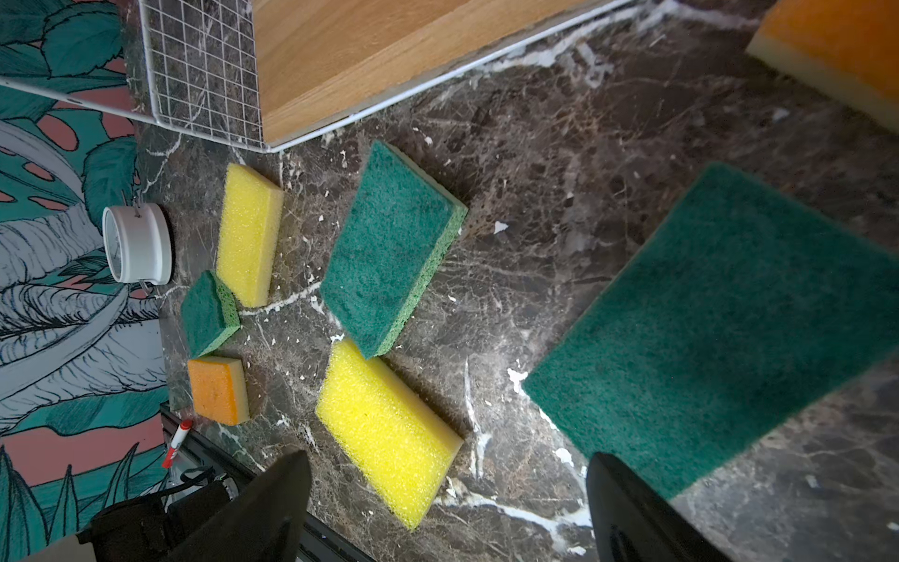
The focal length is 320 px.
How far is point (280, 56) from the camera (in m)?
0.250
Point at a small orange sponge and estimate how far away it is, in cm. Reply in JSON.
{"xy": [217, 373], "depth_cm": 37.4}
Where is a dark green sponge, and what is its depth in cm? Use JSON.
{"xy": [747, 313], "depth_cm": 10.8}
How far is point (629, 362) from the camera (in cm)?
13.0
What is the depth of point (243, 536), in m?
0.065
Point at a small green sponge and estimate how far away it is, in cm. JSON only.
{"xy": [407, 217], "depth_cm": 18.7}
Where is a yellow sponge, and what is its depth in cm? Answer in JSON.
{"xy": [394, 438], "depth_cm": 21.0}
